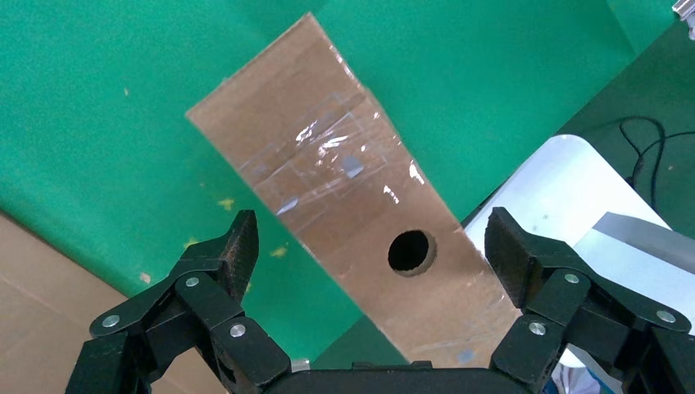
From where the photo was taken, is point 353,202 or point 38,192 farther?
point 38,192

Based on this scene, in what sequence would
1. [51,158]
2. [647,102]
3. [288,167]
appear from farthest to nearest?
[647,102]
[51,158]
[288,167]

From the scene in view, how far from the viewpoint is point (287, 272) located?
0.40 m

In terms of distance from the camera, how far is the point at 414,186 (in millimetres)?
136

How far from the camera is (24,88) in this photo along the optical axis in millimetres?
299

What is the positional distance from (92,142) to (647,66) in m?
1.33

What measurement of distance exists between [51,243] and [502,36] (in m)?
0.48

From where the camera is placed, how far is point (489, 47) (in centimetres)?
34.0

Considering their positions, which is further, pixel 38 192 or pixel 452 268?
pixel 38 192

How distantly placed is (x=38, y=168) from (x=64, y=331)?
0.484 feet

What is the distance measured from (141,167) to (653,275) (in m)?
0.89

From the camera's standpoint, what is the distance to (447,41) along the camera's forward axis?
0.33 metres

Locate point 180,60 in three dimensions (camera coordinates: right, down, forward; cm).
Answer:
(-14.8, -12.4, 31.2)

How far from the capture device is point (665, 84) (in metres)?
1.04

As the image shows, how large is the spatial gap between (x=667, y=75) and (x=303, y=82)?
4.429ft

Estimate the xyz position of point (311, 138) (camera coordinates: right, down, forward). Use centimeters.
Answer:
(-1.3, -2.3, 12.8)

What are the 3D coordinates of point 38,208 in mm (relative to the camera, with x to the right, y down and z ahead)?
(-291, 6, 332)

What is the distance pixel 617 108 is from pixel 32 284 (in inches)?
52.77

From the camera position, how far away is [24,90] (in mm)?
299

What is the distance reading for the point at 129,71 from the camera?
30.8 centimetres

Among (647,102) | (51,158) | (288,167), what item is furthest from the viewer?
(647,102)

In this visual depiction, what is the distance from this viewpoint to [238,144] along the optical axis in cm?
12.7

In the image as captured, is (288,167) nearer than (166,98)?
Yes
